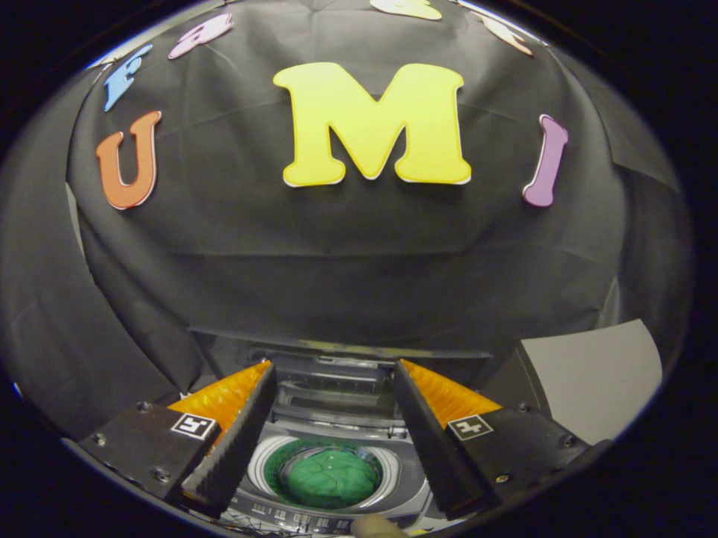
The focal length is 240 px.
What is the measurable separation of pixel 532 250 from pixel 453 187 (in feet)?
0.88

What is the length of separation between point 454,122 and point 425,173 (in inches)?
5.63

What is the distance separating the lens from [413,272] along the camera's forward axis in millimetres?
503

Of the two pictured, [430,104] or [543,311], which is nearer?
[430,104]

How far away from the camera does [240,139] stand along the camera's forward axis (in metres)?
0.37

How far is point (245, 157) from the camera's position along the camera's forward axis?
1.270 feet

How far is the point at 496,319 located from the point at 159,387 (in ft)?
3.95

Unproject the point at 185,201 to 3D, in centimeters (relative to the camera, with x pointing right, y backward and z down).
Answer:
(-39.3, -42.3, -18.1)

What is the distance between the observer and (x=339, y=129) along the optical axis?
364 mm

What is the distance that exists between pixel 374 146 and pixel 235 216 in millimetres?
322

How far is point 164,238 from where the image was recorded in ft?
1.53

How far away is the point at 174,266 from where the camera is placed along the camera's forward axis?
0.50 m

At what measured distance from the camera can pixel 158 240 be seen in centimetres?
46.7

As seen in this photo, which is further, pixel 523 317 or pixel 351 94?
pixel 523 317

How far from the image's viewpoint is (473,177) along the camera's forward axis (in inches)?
15.82

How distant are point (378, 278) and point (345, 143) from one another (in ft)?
1.04

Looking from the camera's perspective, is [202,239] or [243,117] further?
[202,239]

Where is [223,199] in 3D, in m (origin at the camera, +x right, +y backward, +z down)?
(-0.282, -0.429, -0.169)

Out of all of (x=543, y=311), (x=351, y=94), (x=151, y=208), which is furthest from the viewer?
(x=543, y=311)

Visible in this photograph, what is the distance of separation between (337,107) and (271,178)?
205mm

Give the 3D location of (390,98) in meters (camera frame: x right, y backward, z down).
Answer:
(0.065, -0.326, -0.357)

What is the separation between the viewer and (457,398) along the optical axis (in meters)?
0.10

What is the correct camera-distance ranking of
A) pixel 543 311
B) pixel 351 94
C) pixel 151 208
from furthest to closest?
pixel 543 311, pixel 151 208, pixel 351 94
